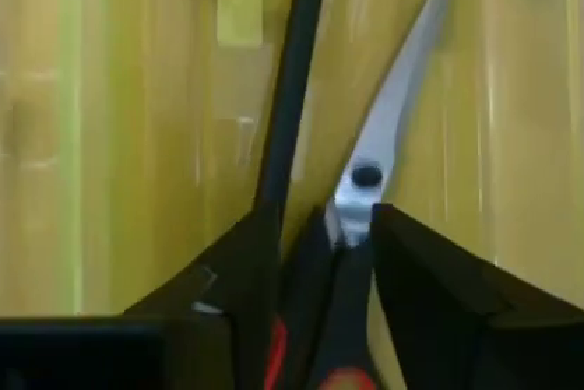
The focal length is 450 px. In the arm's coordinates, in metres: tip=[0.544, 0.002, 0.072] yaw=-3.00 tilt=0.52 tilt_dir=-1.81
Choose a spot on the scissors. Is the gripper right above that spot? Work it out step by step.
Scissors: pixel (319, 359)
Spot straight below the gripper: (290, 217)
Gap right in the image ≈ 0.007 m
Gap up in the image ≈ -0.042 m
Image right, in the arm's axes = (cos(yaw), sin(yaw)) = (cos(-3.00), sin(-3.00)) = (-0.990, -0.141)
Image up, in the arm's axes = (-sin(yaw), cos(yaw)) = (0.141, -0.990)
Move = gap right × image right + gap up × image up = 0.007 × (-0.990, -0.141) + (-0.042) × (0.141, -0.990) = (-0.013, 0.041) m
Goal = tip + move = (0.544, 0.002) + (-0.013, 0.041) = (0.531, 0.043) m
Distance to move = √((-0.013)² + 0.041²) = 0.043 m
Lined up (within 0.02 m)? 0.043 ≥ 0.02, so no
